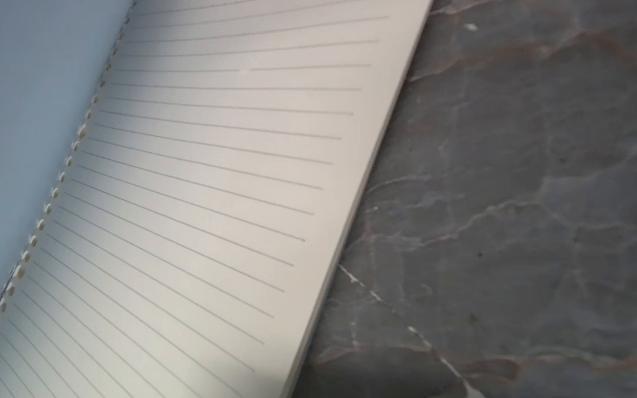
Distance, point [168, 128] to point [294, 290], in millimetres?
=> Around 94 millimetres
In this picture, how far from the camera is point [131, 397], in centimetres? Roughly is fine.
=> Around 12 centimetres
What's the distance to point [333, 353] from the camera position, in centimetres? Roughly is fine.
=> Around 11 centimetres
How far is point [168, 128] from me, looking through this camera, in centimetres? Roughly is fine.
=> Around 17 centimetres
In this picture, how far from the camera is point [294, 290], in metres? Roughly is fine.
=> Around 0.12 metres
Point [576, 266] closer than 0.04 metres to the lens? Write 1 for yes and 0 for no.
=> 0
